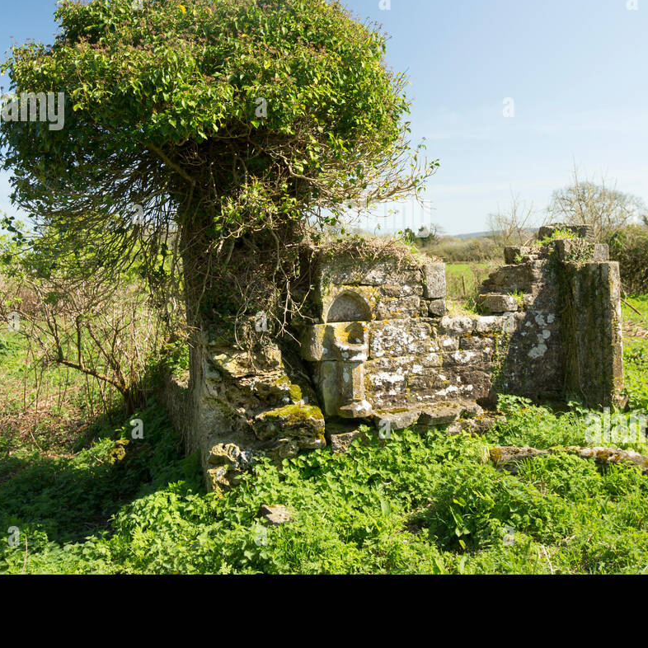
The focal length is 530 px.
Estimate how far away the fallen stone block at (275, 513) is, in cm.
488.7
